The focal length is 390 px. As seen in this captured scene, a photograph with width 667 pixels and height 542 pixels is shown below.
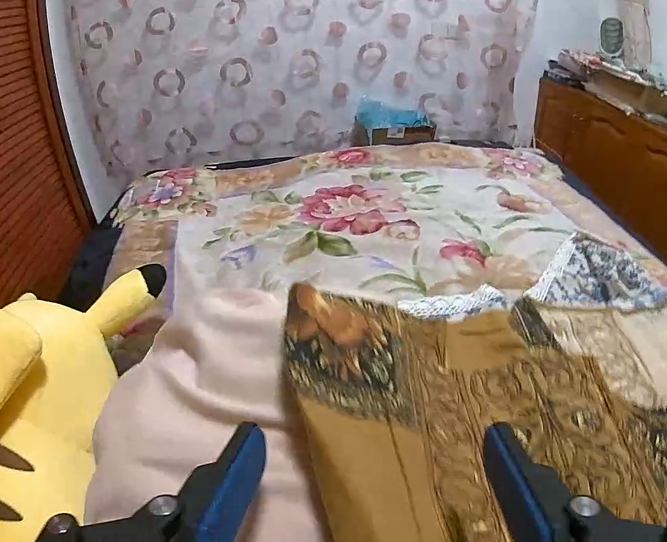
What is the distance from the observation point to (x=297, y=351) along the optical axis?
132 millimetres

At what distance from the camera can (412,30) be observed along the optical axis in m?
1.52

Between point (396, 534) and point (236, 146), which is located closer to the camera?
point (396, 534)

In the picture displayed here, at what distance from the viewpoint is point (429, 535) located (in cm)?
10.0

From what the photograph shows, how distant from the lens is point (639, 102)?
1.10 meters

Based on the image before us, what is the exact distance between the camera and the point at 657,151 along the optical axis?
1.05 metres

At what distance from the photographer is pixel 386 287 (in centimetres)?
64.4

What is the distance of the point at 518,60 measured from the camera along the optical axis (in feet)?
5.19

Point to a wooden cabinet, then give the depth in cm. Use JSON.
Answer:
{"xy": [666, 188], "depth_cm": 104.5}

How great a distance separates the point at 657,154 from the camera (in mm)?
1054

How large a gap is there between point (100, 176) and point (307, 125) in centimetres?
104.4

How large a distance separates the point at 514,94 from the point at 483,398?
6.623 ft

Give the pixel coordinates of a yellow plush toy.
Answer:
(5, 413)

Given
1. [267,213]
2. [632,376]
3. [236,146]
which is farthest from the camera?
[236,146]

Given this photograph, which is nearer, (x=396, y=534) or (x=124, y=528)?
(x=124, y=528)

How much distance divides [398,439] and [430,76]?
73.17 inches

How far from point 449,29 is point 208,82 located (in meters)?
1.10

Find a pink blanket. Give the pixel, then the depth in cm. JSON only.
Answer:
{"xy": [206, 383], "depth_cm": 14.8}

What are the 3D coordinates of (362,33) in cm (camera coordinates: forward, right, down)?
(151.8, 9.7, -108.3)

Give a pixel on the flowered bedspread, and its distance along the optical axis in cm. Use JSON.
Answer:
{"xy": [358, 212], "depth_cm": 87.7}

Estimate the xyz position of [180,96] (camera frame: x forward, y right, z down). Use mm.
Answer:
(1540, -699, -809)
